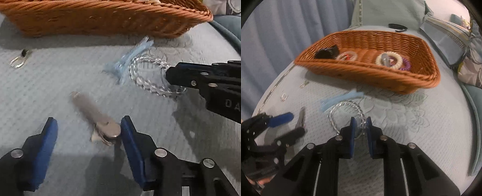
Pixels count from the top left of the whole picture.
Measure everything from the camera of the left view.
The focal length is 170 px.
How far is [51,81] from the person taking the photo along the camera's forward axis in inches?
5.71

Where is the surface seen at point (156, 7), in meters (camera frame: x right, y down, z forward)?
(0.042, -0.093, 0.157)

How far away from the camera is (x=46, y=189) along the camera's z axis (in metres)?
0.094

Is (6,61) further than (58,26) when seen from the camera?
No

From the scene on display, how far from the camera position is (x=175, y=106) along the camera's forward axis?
16.1 centimetres

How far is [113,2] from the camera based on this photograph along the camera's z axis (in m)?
0.140

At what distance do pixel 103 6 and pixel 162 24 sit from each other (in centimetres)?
9.2

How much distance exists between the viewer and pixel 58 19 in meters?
0.152

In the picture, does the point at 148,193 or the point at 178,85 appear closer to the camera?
the point at 148,193

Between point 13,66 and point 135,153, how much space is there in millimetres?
144

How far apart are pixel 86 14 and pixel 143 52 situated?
0.082 meters

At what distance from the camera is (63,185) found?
9.9 cm

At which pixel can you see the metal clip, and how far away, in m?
(97,120), 0.131 m

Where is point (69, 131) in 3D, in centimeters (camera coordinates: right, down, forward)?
(-3.9, 2.6, 12.3)

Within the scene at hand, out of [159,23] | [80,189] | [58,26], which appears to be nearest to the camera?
[80,189]

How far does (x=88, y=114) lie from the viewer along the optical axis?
0.444ft

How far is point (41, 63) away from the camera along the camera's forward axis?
0.506 ft

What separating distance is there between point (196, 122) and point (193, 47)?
14.2 centimetres
